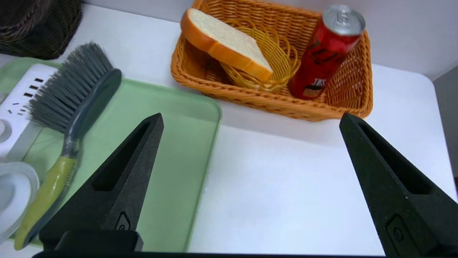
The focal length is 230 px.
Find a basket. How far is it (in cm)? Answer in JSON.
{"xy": [198, 71], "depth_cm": 39.5}
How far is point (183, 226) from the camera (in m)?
0.322
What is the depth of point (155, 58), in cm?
43.6
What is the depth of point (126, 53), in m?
0.437
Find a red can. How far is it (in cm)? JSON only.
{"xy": [339, 29], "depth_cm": 28.1}
